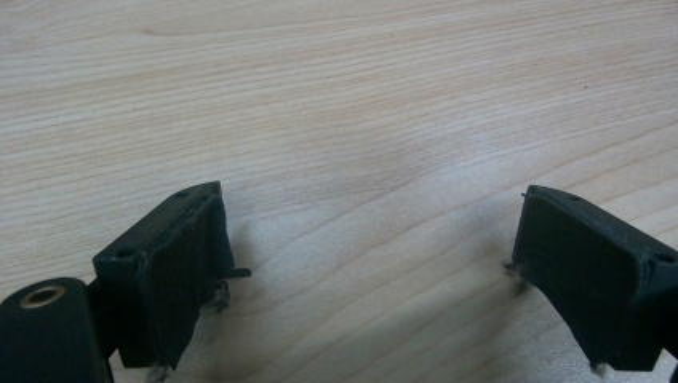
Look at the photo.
Measured from the camera, the surface at [472, 367] is 0.096 meters away.
Of the two, the surface at [571, 229] and the surface at [125, 109], the farther is the surface at [125, 109].
The range from the camera to the surface at [661, 42] is 0.149 meters.
